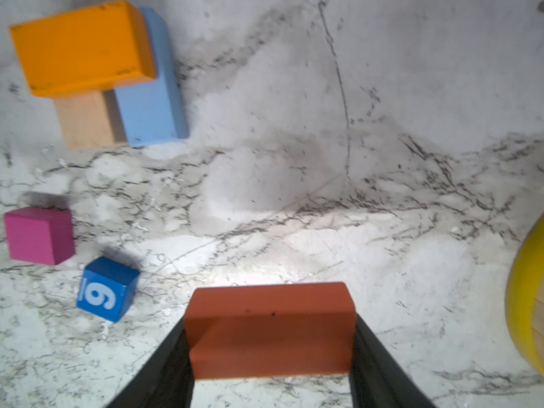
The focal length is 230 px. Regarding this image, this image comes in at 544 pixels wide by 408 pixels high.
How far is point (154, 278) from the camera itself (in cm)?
16.3

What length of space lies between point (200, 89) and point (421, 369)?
0.232 metres

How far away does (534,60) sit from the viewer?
116 mm

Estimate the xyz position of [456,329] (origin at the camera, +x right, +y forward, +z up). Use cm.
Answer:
(12.7, 15.8, -8.0)

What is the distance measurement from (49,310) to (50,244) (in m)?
0.067

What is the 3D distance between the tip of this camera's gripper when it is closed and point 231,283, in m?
0.070

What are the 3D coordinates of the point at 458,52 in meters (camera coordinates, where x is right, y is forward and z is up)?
(0.099, 0.117, 0.075)

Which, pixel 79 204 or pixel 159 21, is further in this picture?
pixel 79 204

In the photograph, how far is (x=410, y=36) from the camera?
0.117m

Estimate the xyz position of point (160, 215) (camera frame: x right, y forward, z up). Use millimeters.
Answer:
(-73, 151, -7)

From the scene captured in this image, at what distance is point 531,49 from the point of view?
0.115 m

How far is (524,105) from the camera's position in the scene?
0.398 ft

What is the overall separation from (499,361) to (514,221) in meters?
0.098

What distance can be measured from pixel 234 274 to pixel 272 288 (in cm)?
7.4

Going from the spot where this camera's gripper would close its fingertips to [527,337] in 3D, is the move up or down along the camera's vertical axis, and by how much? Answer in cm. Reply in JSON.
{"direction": "down", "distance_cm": 3.0}

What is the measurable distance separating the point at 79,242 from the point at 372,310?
207 millimetres

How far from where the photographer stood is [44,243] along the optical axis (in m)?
0.145

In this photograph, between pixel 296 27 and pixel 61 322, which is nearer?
pixel 296 27

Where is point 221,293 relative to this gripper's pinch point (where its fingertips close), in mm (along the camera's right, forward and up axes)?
(-20, -6, 15)

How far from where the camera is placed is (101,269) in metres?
0.153

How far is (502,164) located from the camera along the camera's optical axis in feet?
0.424

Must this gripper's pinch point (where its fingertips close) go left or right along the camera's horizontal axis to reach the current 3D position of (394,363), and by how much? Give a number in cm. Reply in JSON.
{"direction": "right", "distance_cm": 3.6}

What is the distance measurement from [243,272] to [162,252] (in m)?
0.057

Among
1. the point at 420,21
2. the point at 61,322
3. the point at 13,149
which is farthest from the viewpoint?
the point at 61,322

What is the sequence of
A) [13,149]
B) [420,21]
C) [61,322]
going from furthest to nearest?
1. [61,322]
2. [13,149]
3. [420,21]

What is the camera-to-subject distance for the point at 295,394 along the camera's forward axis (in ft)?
0.591

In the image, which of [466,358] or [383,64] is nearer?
[383,64]
